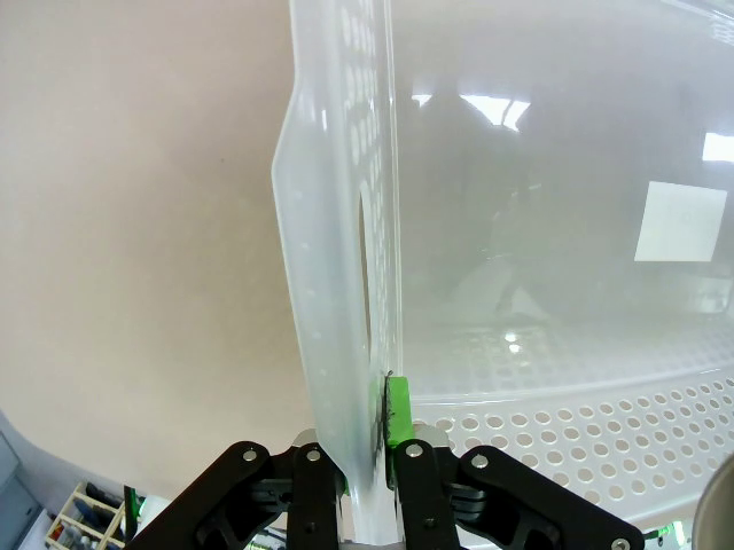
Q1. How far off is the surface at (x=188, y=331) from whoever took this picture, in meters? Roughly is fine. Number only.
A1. 0.22

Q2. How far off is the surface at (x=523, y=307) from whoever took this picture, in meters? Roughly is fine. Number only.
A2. 0.18

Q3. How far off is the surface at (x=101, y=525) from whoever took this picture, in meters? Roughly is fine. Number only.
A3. 2.24

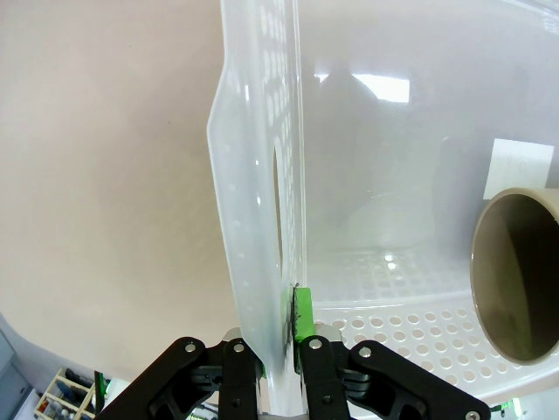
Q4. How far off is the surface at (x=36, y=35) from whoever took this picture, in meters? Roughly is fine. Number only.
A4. 0.15

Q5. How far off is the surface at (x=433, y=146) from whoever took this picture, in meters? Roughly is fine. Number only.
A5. 0.17

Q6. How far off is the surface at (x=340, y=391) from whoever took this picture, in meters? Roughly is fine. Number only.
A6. 0.08

